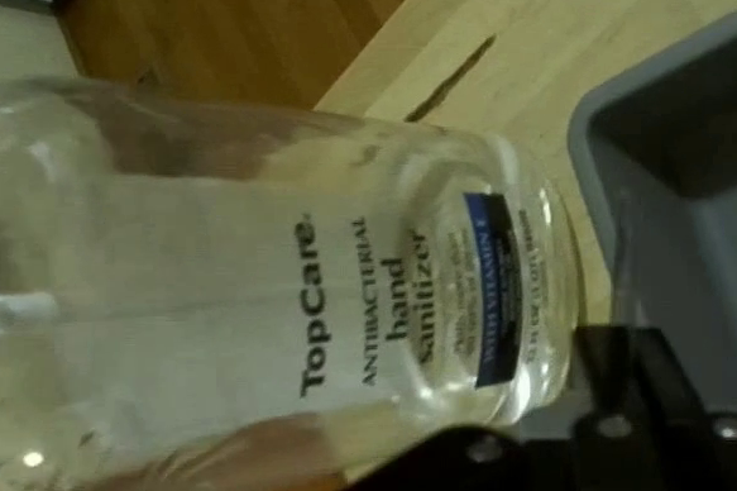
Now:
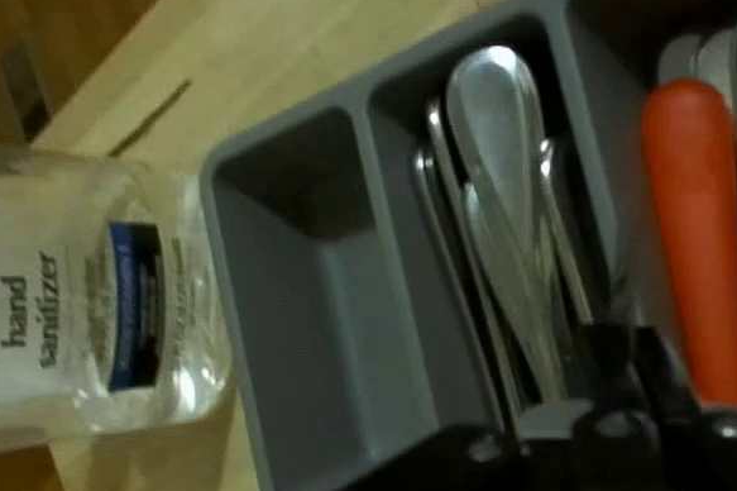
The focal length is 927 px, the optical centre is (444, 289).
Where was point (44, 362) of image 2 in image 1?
[423, 357]
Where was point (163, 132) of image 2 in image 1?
[461, 99]
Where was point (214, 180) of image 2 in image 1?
[588, 131]
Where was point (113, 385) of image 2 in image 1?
[479, 380]
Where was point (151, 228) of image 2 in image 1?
[499, 198]
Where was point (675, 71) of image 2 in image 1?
out of view
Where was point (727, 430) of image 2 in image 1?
on the gripper
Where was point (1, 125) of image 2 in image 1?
hidden
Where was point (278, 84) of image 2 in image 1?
[614, 24]
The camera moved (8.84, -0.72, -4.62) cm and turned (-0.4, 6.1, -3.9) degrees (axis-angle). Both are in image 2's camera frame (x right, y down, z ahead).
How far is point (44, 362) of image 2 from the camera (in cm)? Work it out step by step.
Match in image 1: (423, 357)
Lens distortion: small
Without the rotation = (423, 357) rotated by (0.4, -6.1, 3.9) degrees = (319, 346)
Disparity in x = 319 - 44 = 275 px
Pixels from centre = 319 - 444 = -125 px
Depth = (focal length · move right - pixels from centre · move ahead) / disparity = (927 · 8.84 - (-125) · (-4.62)) / 275 = (8194.68 - 577.5) / 275 = 7617.18 / 275 = 27.7 cm
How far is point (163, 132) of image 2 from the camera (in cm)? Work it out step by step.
Match in image 1: (461, 99)
Lens distortion: small
Without the rotation = (461, 99) rotated by (0.4, -6.1, 3.9) degrees = (375, 90)
Disparity in x = 375 - 163 = 212 px
Pixels from centre = 375 - 444 = -69 px
Depth = (focal length · move right - pixels from centre · move ahead) / disparity = (927 · 8.84 - (-69) · (-4.62)) / 212 = (8194.68 - 318.78) / 212 = 7875.9 / 212 = 37.2 cm
